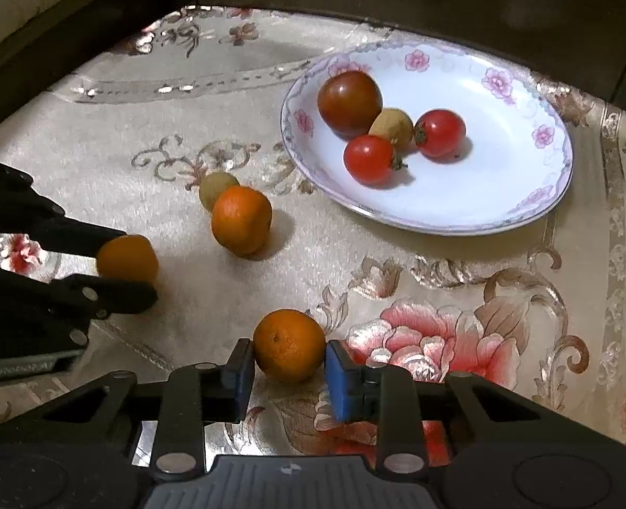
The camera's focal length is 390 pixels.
### Which would the camera see as farther away: pixel (271, 43) or the small tan fruit at (392, 128)?
Pixel (271, 43).

### What's the z-distance of the dark tomato at (350, 102) from the camera?
21.4 cm.

### Depth-wise, pixel (97, 162) or pixel (516, 195): which comes first?
Pixel (516, 195).

### delta depth pixel (435, 337) vs pixel (552, 450)?
12.1 cm.

### Are the camera and pixel (233, 213) separated by more than 12 cm? Write 1 for yes and 0 for no.
1

